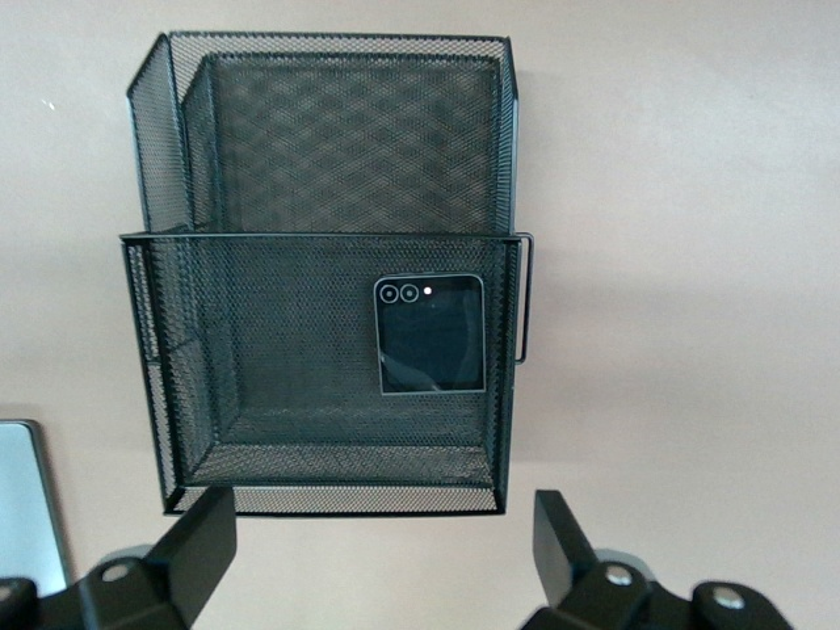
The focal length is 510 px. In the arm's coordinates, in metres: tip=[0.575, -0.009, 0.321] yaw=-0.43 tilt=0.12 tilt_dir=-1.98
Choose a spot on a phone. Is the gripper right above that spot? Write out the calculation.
Phone: pixel (429, 314)
Where the gripper would land: (403, 344)
Offset right in the picture ≈ 0.018 m
Offset up in the picture ≈ 0.020 m
Picture right, in the arm's axes = (cos(yaw), sin(yaw)) = (cos(-0.43), sin(-0.43)) = (0.909, -0.417)
Picture up, in the arm's axes = (-sin(yaw), cos(yaw)) = (0.417, 0.909)
Move = offset right × picture right + offset up × picture up = 0.018 × (0.909, -0.417) + 0.020 × (0.417, 0.909) = (0.025, 0.011) m
Goal = tip + move = (0.575, -0.009) + (0.025, 0.011) = (0.600, 0.002) m
Distance to move = √(0.025² + 0.011²) = 0.027 m
Lined up (within 0.02 m)? 0.027 ≥ 0.02, so no
